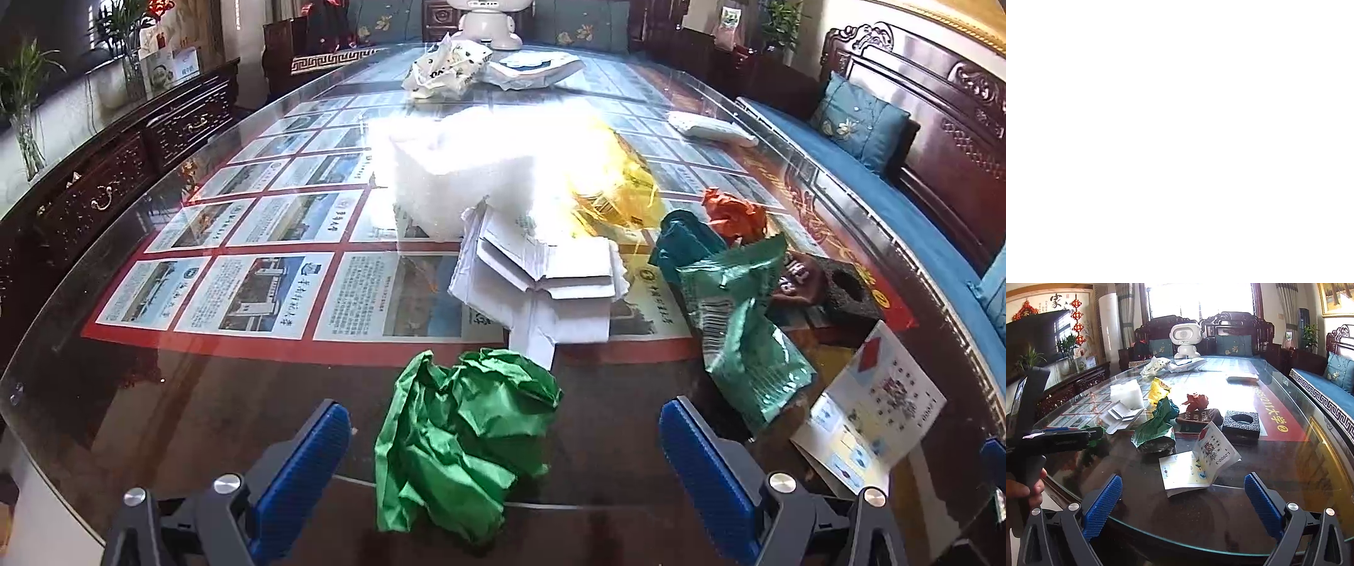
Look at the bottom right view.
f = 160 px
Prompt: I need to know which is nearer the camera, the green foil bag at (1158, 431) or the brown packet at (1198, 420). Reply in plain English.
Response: The green foil bag is nearer.

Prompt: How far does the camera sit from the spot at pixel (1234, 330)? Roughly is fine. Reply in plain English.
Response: Approximately 1839 millimetres.

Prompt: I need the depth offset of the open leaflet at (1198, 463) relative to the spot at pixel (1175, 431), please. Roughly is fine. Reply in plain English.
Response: Depth difference is -84 millimetres.

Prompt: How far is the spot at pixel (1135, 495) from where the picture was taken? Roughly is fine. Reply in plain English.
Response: Close to 172 millimetres.

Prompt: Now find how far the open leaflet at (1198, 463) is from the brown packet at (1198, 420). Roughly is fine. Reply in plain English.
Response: It comes to 115 millimetres.

